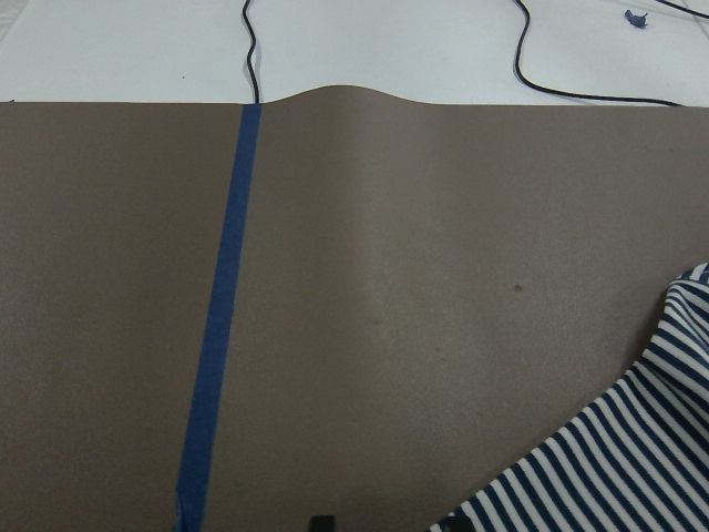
[request] Assess if point (633,237) is at a larger distance from the camera than point (114,437). Write 1 for yes and 0 for no.
[reply] 1
[request] If I'm looking through this camera, how far away is the sleeve seen at (622,444) (mm)? Roughly is fine. Spell it out.
[reply] One hundred seventy-eight millimetres
[request] Which is the far one, point (622,315) or point (219,504)?
[reply] Point (622,315)
[request] how far is it the sleeve seen at (622,444) to point (82,221)
Give it in mm. Roughly is fine. Spell it out.
[reply] Two hundred thirty-seven millimetres
[request] How far from the camera would you say point (175,147) is (mm)? Roughly is fine. Spell it out.
[reply] Two hundred sixty millimetres
[request] i need the depth for point (59,328)
Give it in mm. Roughly is fine. Spell it out.
[reply] Two hundred two millimetres
[request] is the camera less than 300 millimetres away from point (82,221)
Write 1 for yes and 0 for no.
[reply] 1
